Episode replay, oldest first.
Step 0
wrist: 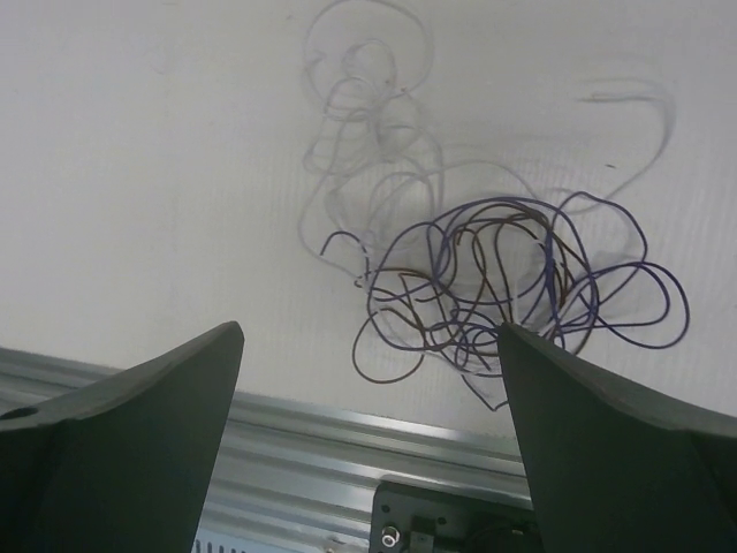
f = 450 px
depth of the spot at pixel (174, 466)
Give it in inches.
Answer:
~3.9 inches
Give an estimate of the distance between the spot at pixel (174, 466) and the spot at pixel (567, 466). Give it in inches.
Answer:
~3.4 inches
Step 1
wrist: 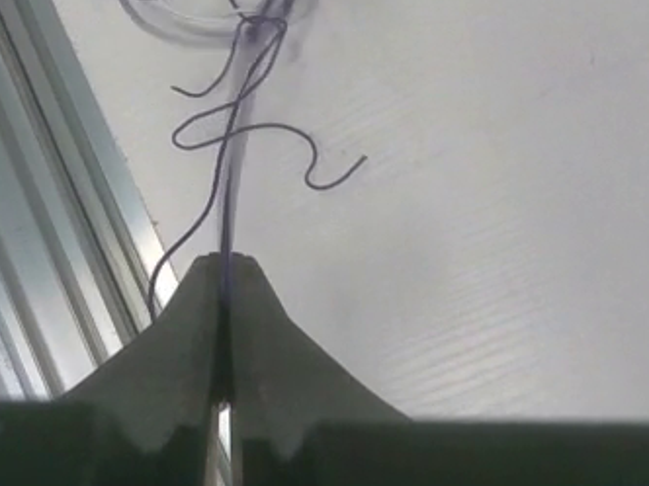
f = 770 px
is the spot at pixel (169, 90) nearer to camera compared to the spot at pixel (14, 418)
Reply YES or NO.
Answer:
NO
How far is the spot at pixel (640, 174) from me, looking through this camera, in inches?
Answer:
~14.4 inches
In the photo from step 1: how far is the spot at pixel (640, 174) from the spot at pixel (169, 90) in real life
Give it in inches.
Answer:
~9.0 inches
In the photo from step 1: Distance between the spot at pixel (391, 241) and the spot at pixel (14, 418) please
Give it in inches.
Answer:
~13.5 inches
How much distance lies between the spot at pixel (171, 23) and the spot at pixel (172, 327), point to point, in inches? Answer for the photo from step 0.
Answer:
~8.4 inches
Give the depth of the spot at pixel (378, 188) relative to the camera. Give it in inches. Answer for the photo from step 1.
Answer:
~14.8 inches
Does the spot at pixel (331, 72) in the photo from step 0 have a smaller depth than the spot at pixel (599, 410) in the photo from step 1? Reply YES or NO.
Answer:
YES
